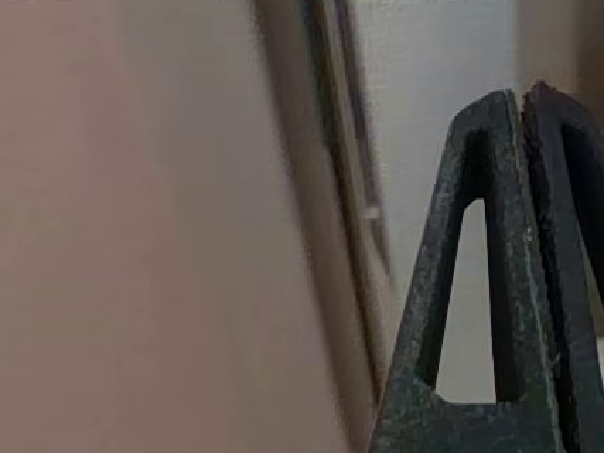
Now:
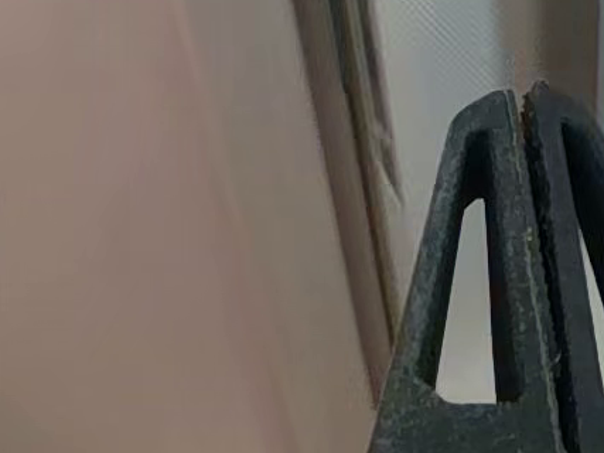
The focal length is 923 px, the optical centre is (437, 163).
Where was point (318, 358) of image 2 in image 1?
[298, 452]
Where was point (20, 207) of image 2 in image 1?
out of view
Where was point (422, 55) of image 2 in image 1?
[423, 117]
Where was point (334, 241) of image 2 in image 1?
[316, 323]
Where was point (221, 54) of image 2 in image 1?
[175, 108]
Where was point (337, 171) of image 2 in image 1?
[319, 244]
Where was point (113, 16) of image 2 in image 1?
[39, 62]
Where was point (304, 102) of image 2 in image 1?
[279, 164]
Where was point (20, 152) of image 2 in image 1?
out of view
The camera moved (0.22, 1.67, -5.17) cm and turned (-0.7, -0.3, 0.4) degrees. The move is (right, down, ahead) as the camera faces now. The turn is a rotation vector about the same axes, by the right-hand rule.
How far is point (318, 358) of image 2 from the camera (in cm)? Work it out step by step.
Match in image 1: (298, 452)
Lens distortion: small
Corrected for the turn = (298, 452) rotated by (0.7, 0.3, -0.4) degrees = (305, 440)
Disparity in y = 440 - 358 = 82 px
Pixels from centre = 440 - 163 = 277 px
Depth = (focal length * move down - pixels from centre * move ahead) / disparity = (923 * 1.67 - 277 * (-5.17)) / 82 = (1541.41 - (-1432.09)) / 82 = 2973.5 / 82 = 36.3 cm
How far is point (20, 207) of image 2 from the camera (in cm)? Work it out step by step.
Match in image 1: out of view, so can't triangulate
Depth by eye ≈ 29.6 cm
